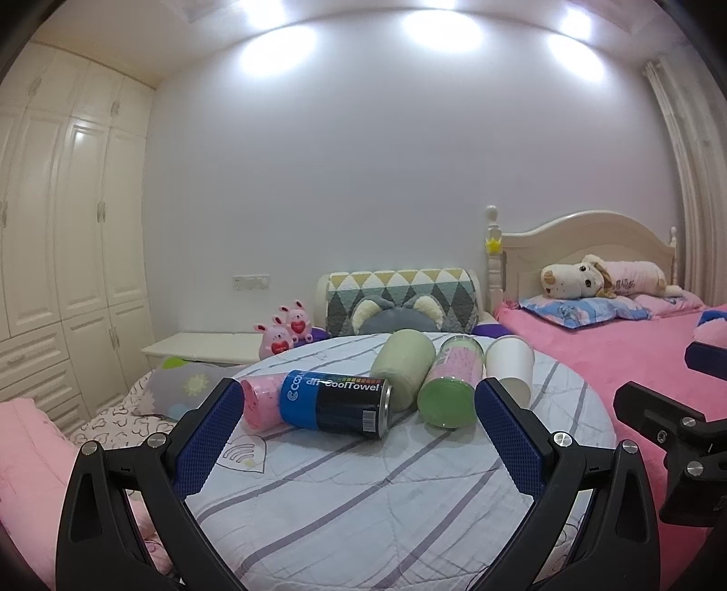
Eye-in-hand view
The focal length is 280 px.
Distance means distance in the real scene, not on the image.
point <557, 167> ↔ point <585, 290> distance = 68.2cm.
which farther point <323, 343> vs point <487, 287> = Point <487, 287>.
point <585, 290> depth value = 96.3cm.
